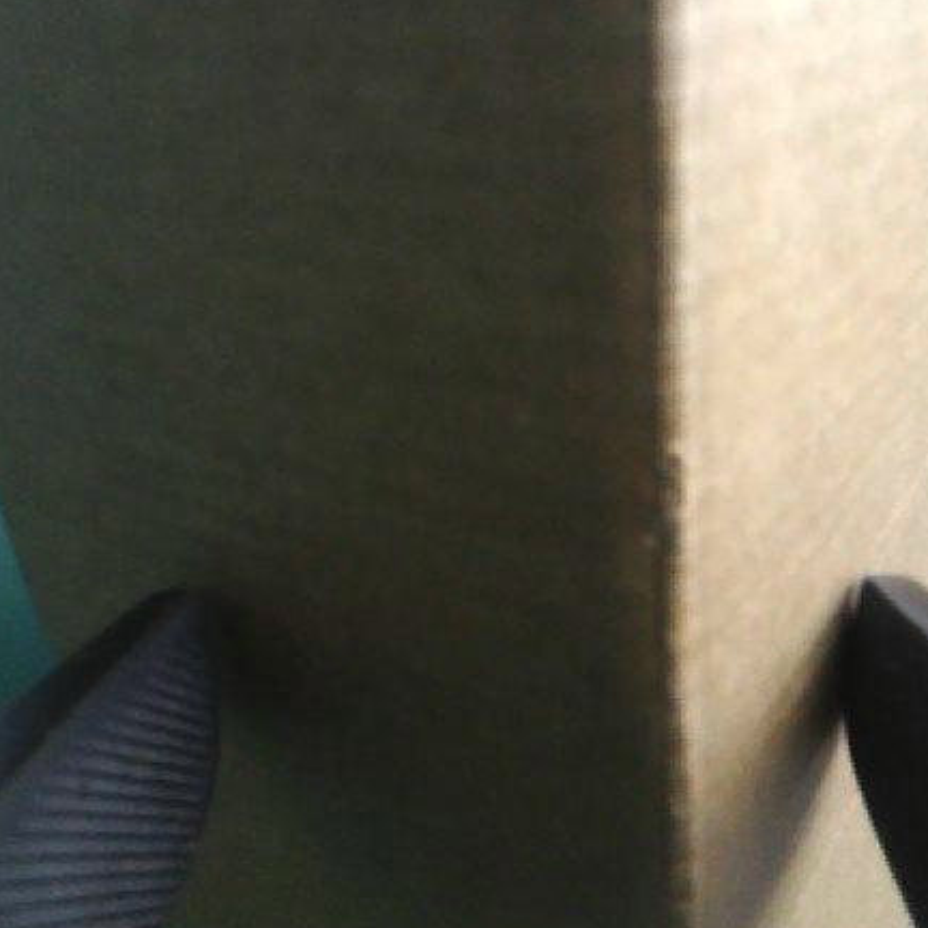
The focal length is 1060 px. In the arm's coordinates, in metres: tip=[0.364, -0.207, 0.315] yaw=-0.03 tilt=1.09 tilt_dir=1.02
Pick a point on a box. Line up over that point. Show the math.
Box: pixel (490, 349)
Spot straight below the gripper: (534, 659)
Gap right in the image ≈ -0.036 m
Gap up in the image ≈ 0.011 m
Image right, in the arm's axes = (cos(yaw), sin(yaw)) = (cos(-0.03), sin(-0.03)) = (1.000, -0.030)
Image up, in the arm's axes = (-sin(yaw), cos(yaw)) = (0.030, 1.000)
Move = gap right × image right + gap up × image up = -0.036 × (1.000, -0.030) + 0.011 × (0.030, 1.000) = (-0.036, 0.012) m
Target = tip + move = (0.364, -0.207) + (-0.036, 0.012) = (0.328, -0.195) m
Length of the move = √((-0.036)² + 0.012²) = 0.038 m
Lined up before the move (within 0.02 m)? 0.038 ≥ 0.02, so no
